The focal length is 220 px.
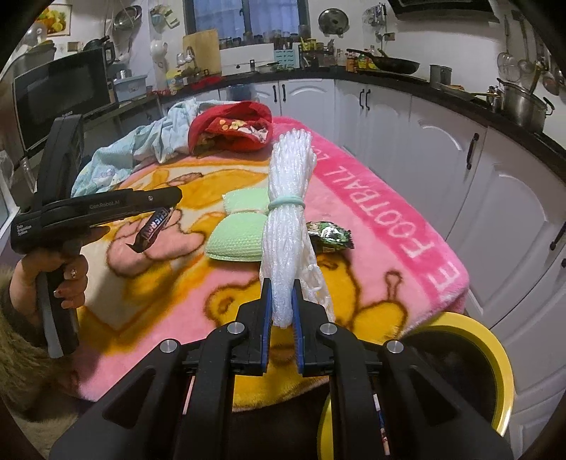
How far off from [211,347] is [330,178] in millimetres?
352

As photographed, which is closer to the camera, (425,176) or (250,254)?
(250,254)

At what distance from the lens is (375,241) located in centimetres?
25.3

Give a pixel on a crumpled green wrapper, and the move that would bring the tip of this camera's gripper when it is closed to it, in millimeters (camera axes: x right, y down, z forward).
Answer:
(331, 237), offset (55, -31, 111)

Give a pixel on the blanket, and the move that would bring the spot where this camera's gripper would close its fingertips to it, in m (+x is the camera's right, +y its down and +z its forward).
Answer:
(406, 218), offset (0.182, -0.056, 0.150)

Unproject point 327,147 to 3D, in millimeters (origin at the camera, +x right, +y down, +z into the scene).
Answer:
(112, -206, 488)

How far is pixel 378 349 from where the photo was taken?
6.9cm

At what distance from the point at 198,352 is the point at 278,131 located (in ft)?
2.096

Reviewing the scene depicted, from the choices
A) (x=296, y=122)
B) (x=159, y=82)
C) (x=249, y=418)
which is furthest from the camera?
(x=159, y=82)

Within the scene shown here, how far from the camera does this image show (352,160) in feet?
1.401

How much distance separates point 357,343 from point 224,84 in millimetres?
1578

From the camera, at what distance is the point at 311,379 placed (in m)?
0.154

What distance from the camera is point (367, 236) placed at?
0.260 m

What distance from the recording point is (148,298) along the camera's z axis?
0.688ft

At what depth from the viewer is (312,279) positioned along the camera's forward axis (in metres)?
0.115

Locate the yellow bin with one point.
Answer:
[495,361]

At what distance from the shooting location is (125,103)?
0.758 metres

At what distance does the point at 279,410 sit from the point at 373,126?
1.258 m

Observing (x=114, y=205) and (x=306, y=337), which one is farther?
(x=114, y=205)

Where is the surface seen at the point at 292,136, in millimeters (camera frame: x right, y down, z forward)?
(8, -71, 148)
